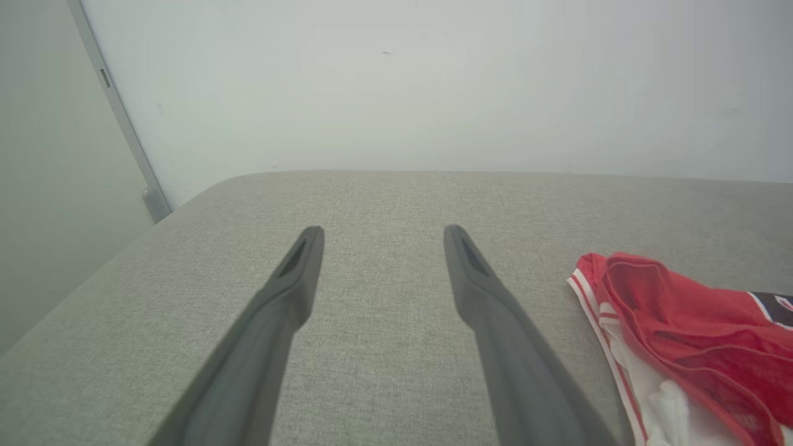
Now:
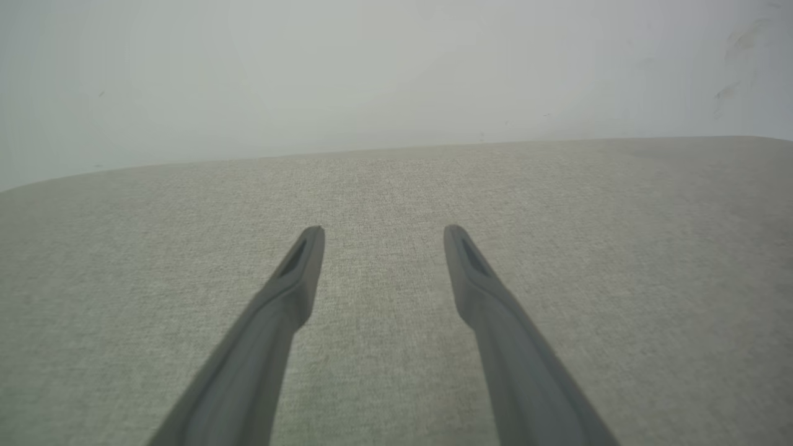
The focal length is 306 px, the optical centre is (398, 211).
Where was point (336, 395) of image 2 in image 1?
hidden
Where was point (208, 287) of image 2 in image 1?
[401, 237]
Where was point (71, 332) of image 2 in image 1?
[336, 249]
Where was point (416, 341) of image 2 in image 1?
[520, 275]
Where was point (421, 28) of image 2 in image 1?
[526, 81]
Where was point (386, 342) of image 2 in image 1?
[504, 273]
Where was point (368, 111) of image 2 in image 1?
[475, 141]
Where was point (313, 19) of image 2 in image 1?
[444, 74]
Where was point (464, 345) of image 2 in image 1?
[549, 280]
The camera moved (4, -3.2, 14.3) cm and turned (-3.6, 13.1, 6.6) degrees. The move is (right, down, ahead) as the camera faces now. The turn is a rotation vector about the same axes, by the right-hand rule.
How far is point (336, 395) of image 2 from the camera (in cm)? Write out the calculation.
Match in image 1: hidden, so can't triangulate
Depth ≈ 12.4 cm
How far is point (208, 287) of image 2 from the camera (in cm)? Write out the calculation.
Match in image 1: (401, 237)
Lens distortion: small
Corrected for the turn = (401, 237) rotated by (3.6, -13.1, -6.6) degrees = (332, 222)
Shift in x = 332 - 208 = 124 px
Pixels from centre = 332 - 398 = -66 px
Depth = (focal length × move right - pixels from centre × move ahead) / shift = (306 × 4 - (-66) × 14.3) / 124 = (1224 - (-943.8)) / 124 = 2167.8 / 124 = 17.5 cm
